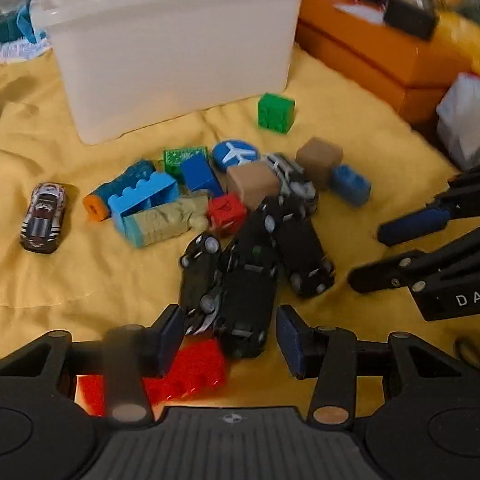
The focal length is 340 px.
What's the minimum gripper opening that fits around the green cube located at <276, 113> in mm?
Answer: 35
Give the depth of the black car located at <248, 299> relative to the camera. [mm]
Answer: 170
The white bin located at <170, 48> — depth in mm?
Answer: 256
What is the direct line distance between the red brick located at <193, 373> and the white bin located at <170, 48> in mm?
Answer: 248
